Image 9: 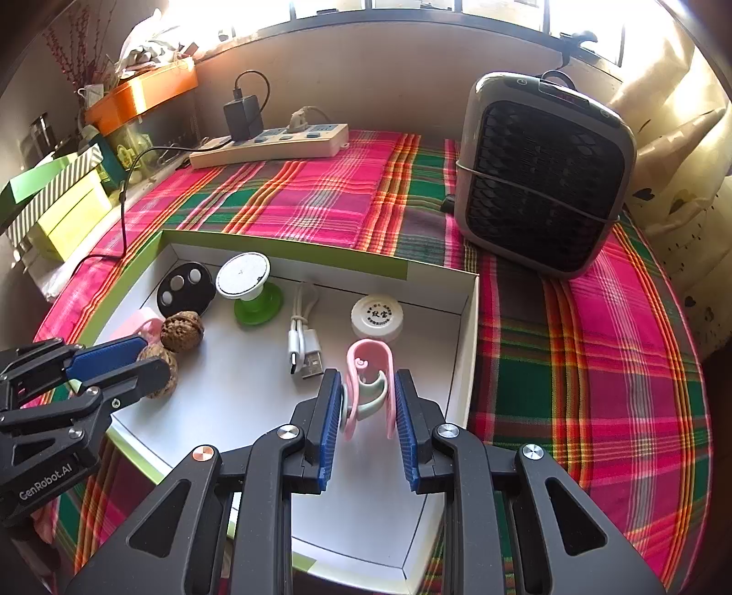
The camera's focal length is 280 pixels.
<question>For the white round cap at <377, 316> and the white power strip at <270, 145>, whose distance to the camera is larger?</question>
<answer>The white power strip</answer>
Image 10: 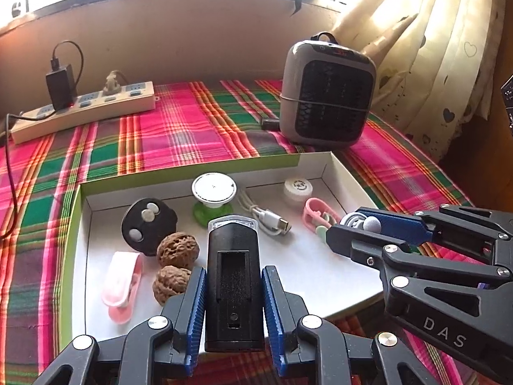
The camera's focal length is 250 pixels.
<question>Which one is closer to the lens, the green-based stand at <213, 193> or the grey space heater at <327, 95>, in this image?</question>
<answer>The green-based stand</answer>
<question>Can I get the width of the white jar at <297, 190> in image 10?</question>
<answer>About 2.6 centimeters</answer>
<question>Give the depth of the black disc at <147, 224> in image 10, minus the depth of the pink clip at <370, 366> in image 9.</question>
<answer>5.0 centimeters</answer>
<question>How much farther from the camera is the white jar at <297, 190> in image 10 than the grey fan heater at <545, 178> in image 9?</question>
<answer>9.0 centimeters</answer>
